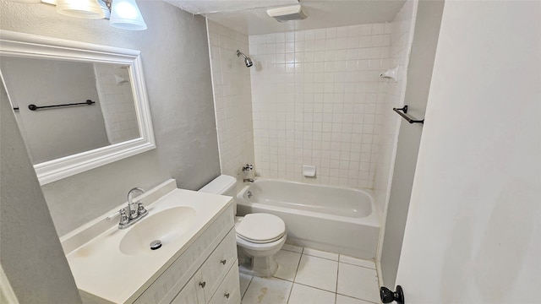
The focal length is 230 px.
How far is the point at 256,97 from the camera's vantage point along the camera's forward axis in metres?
2.68

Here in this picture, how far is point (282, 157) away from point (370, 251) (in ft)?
4.43

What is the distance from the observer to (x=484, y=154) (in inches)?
12.5

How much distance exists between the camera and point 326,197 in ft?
8.85

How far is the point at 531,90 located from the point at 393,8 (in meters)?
1.88

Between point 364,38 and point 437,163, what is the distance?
208 cm

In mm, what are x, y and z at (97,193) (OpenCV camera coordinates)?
(-852, 206, 1114)

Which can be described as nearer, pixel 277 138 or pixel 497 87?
pixel 497 87

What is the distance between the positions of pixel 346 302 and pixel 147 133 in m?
1.80

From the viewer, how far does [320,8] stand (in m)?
1.70

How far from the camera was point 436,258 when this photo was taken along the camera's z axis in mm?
451

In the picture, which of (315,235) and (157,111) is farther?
(315,235)

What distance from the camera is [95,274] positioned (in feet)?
2.85

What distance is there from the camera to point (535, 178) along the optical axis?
23cm

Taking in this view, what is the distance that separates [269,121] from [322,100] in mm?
662

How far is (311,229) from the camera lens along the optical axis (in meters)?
2.12

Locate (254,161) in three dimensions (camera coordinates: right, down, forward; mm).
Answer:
(-202, 125, 2918)

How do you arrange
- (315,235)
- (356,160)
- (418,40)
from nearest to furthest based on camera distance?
1. (418,40)
2. (315,235)
3. (356,160)

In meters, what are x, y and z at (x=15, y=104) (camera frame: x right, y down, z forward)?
(-0.92, -0.17, 0.82)

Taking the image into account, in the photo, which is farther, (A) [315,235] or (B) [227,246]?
(A) [315,235]

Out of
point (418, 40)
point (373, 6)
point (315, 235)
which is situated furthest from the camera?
point (315, 235)

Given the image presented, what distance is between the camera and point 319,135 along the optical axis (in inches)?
101

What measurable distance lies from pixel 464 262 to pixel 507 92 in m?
0.26
